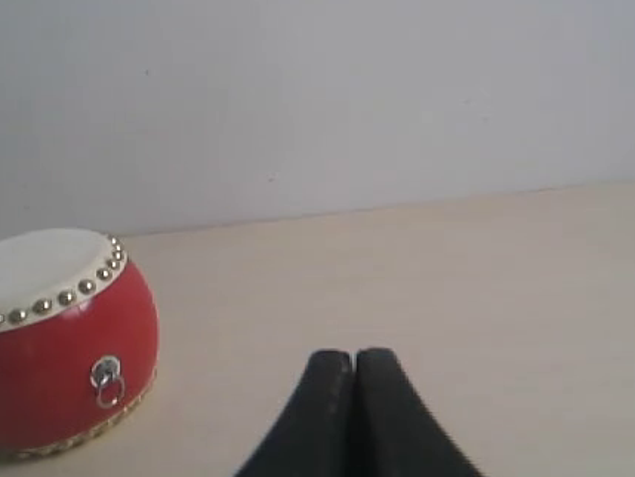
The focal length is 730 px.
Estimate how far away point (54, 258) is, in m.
0.457
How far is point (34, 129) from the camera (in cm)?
69.9
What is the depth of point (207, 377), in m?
0.483
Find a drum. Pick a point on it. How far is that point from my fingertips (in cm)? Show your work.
Where the fingertips would meet: pixel (357, 405), depth: about 12.0 cm
Drum: pixel (39, 348), depth: about 41.2 cm
Ahead = object depth - fingertip depth = 41.2 - 12.0 = 29.2 cm
Right of the fingertips: about -17.5 cm
Down from the fingertips: about 4.9 cm
Total distance = sqrt(ahead^2 + right^2 + down^2) = sqrt(29.2^2 + (-17.5)^2 + 4.9^2) = 34.4 cm
